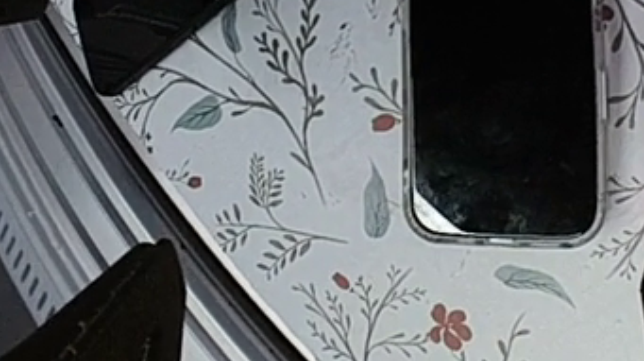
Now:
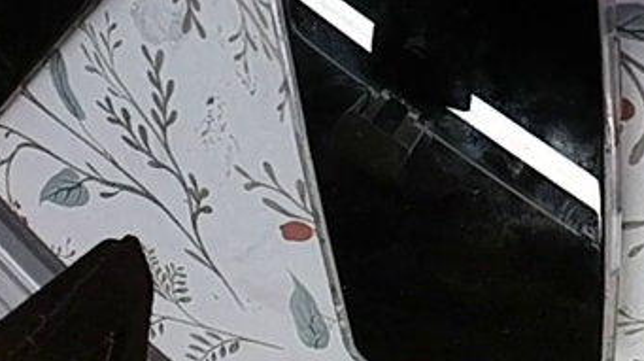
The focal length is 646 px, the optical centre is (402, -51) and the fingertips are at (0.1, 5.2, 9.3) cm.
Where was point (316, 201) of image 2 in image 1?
[408, 87]
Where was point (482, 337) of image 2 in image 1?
[509, 186]
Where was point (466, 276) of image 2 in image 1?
[500, 129]
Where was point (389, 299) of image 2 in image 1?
[446, 152]
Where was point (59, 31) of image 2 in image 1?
out of view
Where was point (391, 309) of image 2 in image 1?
[446, 162]
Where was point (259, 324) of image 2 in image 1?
[334, 218]
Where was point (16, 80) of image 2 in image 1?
[188, 28]
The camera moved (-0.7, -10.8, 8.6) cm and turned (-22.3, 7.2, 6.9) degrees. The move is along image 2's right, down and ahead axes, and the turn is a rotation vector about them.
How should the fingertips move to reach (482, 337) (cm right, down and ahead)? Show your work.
Match in image 1: (509, 186)
Lens distortion: too large to triangulate
Depth ≈ 14.5 cm
Right of the camera ≈ 2.1 cm
Down from the camera ≈ 10.0 cm
From the fingertips = (right, down, depth) - fingertips = (2.1, 10.0, 14.5) - (0.1, 5.2, 9.3) = (2.0, 4.8, 5.2) cm
Is that point where the fingertips would close? no
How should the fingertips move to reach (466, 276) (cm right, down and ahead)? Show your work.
Match in image 1: (500, 129)
Lens distortion: significant, but it mostly cancels in the depth
Corrected for the turn = (500, 129) rotated by (22.3, -7.2, -6.9) degrees = (421, -135)
Parallax in y = -135 - 276 = -411 px
Pixels from centre = -135 - (-51) = -84 px
Depth = (focal length × move down - pixels from centre × move ahead) / parallax = (646 × (-10.8) - (-84) × 8.6) / (-411) = (-6976.8 - (-722.4)) / (-411) = -6254.4 / (-411) = 15.2 cm
Right of the camera ≈ 1.6 cm
Down from the camera ≈ 8.5 cm
From the fingertips = (right, down, depth) - fingertips = (1.6, 8.5, 15.2) - (0.1, 5.2, 9.3) = (1.5, 3.3, 5.9) cm
Is that point where the fingertips would close? no
